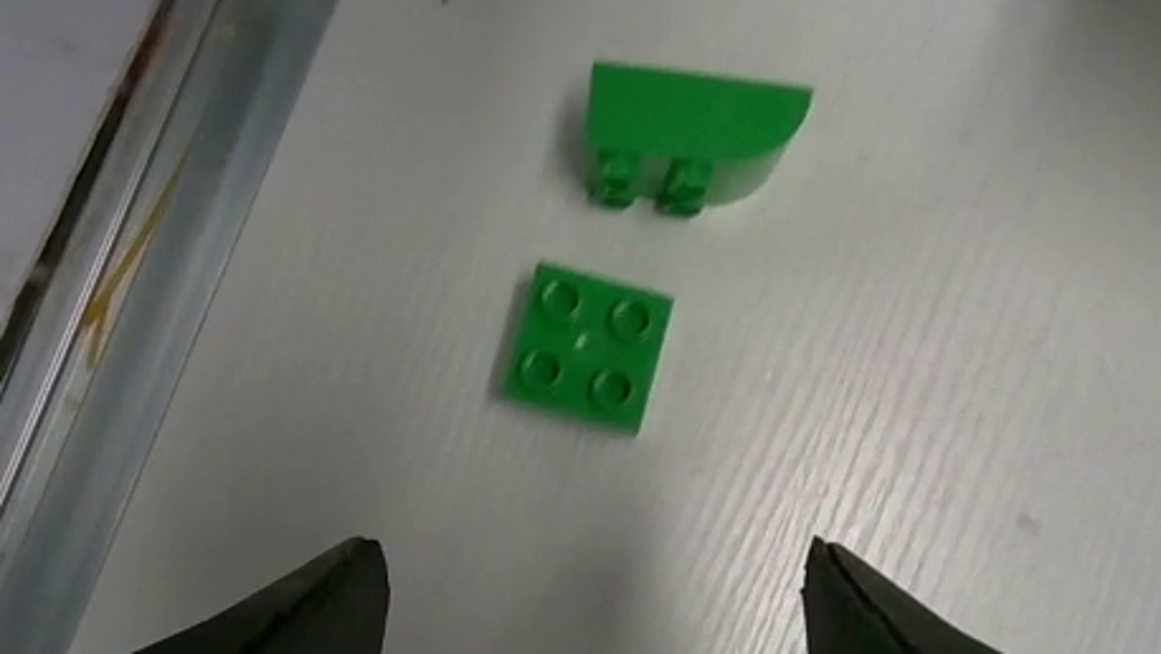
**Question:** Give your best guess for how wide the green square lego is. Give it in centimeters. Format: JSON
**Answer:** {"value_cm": 3.1}

